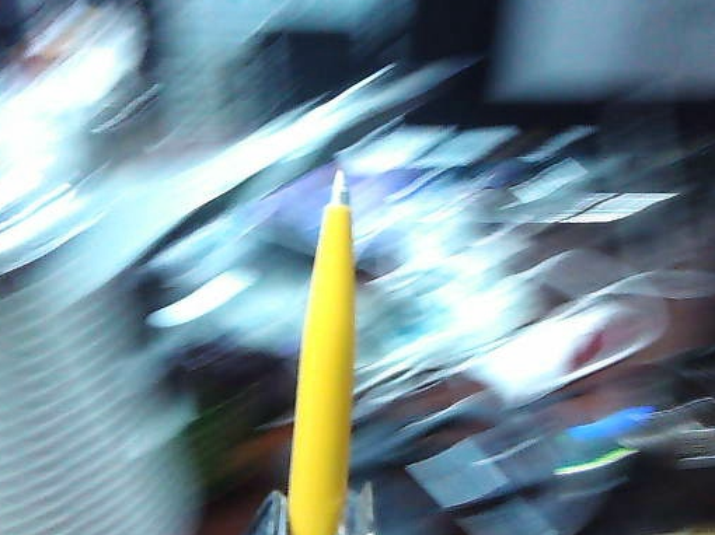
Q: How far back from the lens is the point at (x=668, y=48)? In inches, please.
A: 33.6 inches
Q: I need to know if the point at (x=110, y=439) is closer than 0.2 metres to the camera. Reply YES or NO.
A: NO
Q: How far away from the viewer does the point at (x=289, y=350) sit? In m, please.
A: 0.520 metres
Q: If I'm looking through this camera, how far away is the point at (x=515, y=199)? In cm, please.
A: 92.5 centimetres
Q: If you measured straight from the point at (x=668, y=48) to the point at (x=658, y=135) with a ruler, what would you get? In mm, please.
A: 125 millimetres
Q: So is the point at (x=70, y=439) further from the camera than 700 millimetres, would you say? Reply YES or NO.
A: NO
